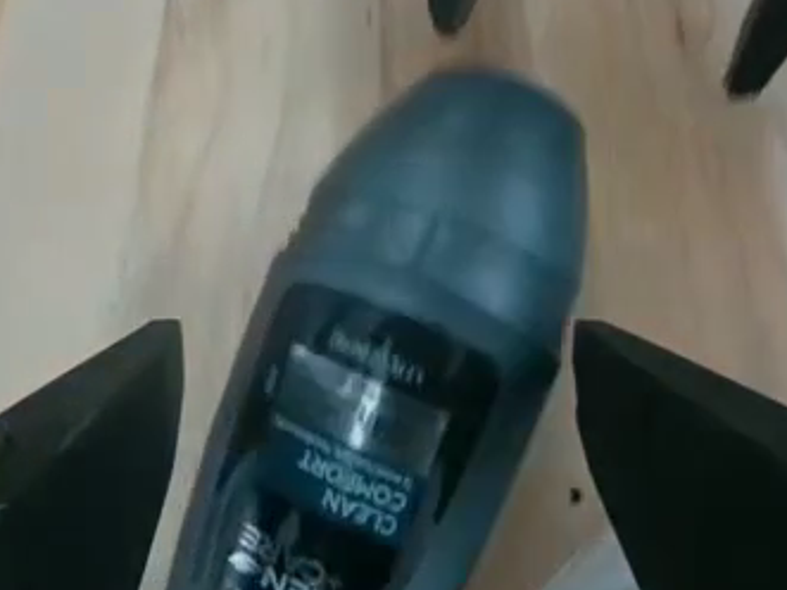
The picture puts the dark grey deodorant stick at a depth of 4.0 inches.
